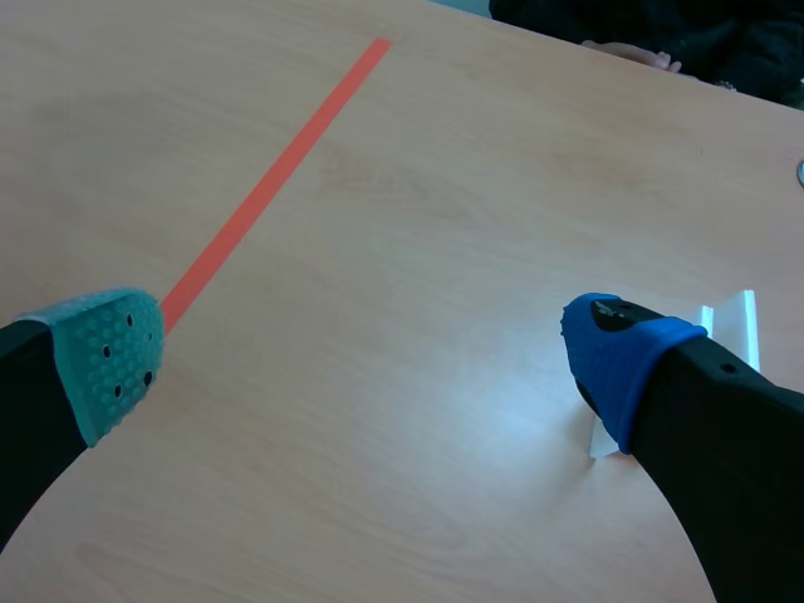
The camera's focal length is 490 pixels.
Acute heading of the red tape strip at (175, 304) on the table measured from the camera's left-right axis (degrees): 66
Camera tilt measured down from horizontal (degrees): 61
